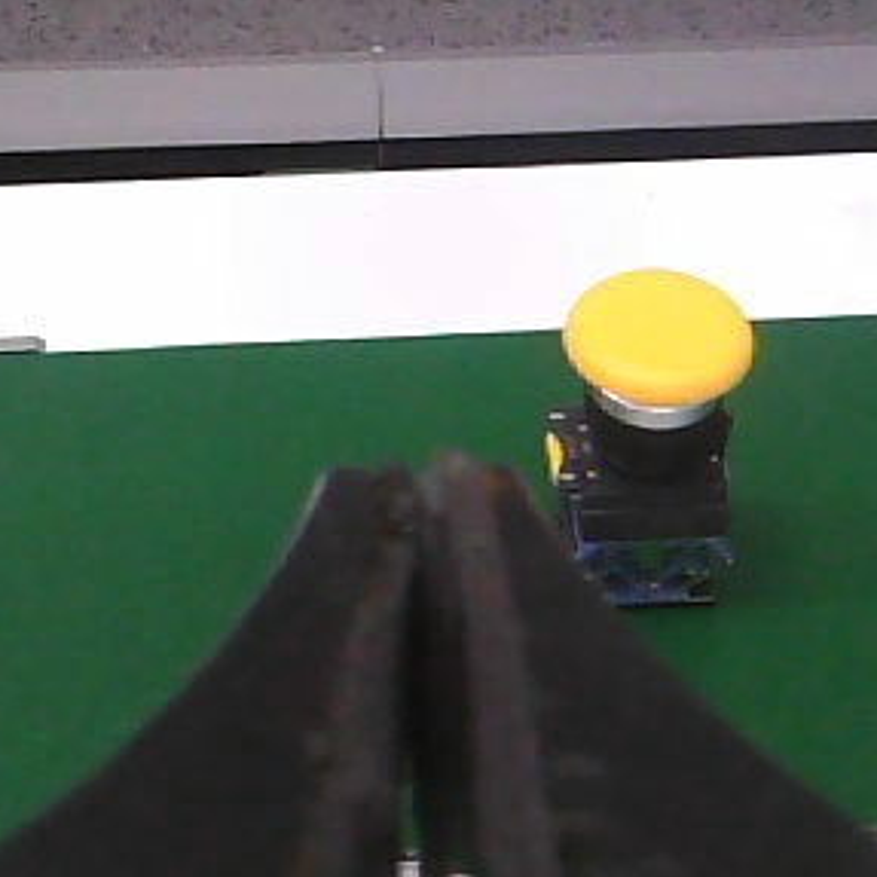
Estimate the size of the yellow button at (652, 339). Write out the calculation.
Physical span ~ 4.0 cm
Opposite edges: (563, 339), (753, 339)
Span in pixels = 753 - 563 = 190 px
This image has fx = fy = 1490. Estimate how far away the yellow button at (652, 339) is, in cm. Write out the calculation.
Distance = focal length * physical span / span in pixels = 1490 * 4.0 / 190 = 31.4 cm
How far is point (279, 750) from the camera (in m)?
0.075
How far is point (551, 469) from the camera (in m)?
0.373
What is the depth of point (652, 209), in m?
0.562
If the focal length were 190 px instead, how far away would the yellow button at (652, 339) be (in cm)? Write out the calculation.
Distance = focal length * physical span / span in pixels = 190 * 4.0 / 190 = 4.0 cm
